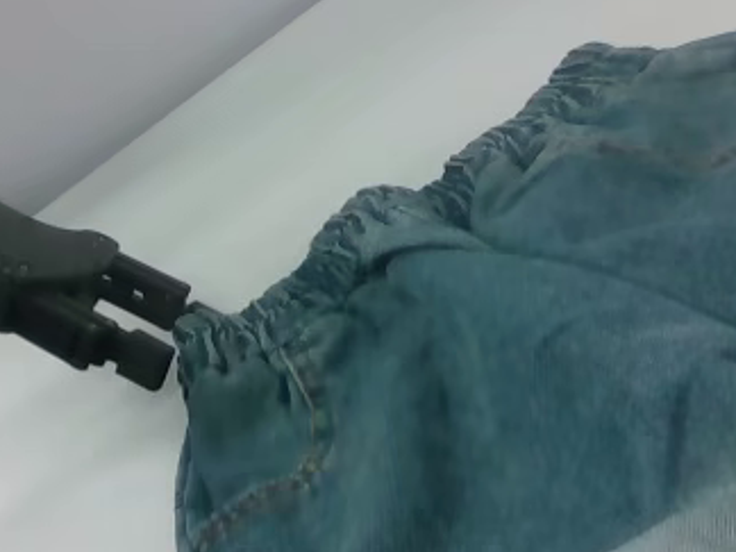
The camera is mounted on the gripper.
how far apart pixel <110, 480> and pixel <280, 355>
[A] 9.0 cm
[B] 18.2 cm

A

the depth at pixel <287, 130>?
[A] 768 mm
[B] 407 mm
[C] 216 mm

A

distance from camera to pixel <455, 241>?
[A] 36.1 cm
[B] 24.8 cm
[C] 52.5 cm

C

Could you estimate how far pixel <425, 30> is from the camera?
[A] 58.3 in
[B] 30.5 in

B

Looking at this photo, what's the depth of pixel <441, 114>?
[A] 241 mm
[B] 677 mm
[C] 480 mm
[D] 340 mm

B

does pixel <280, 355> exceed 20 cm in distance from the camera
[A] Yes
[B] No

A

